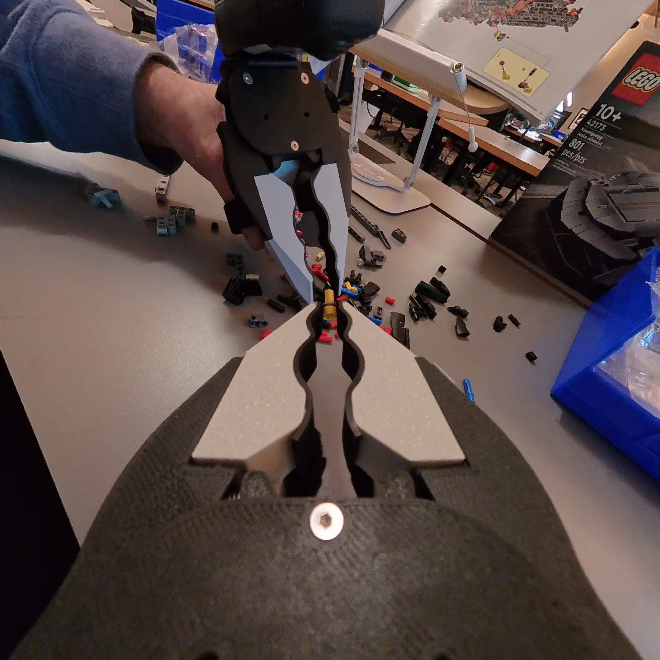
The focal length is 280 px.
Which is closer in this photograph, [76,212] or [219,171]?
[219,171]

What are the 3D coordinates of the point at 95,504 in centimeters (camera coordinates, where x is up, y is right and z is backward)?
(-7.9, -10.7, -12.6)

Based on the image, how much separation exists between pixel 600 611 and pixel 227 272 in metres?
0.264

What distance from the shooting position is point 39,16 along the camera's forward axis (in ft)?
0.584

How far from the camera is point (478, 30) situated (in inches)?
13.37

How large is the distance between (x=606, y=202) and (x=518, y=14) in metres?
0.266

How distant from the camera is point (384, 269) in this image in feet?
1.084

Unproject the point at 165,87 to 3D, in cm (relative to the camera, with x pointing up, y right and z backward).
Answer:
(17.2, -11.7, -19.7)

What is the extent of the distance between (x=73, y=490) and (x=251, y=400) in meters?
0.120

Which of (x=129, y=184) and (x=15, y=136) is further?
(x=129, y=184)

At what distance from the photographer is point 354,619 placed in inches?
1.54

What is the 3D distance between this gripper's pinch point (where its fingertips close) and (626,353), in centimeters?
25.3

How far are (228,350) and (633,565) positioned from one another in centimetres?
30.5

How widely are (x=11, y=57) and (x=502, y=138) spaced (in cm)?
235.5

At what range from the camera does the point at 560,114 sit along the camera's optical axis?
3411 millimetres

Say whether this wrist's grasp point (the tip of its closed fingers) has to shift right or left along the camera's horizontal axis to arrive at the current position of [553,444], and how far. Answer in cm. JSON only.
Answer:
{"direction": "right", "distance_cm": 18.5}

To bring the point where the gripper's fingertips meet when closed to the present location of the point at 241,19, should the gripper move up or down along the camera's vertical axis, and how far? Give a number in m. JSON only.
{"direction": "up", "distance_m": 0.145}

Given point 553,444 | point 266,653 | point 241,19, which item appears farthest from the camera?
point 553,444

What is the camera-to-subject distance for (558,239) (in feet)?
1.469

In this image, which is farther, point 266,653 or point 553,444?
point 553,444

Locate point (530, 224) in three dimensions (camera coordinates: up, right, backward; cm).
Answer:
(17.6, 33.6, -46.5)

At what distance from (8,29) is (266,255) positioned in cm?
21.0

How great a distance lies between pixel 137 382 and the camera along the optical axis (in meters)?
0.166

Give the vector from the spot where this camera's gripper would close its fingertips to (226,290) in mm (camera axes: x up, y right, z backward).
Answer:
(17, -83, -69)

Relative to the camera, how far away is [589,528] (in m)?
0.190

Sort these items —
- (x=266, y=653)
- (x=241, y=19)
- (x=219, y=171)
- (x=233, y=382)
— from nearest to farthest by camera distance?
(x=266, y=653), (x=233, y=382), (x=241, y=19), (x=219, y=171)

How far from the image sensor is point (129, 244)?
23.6cm
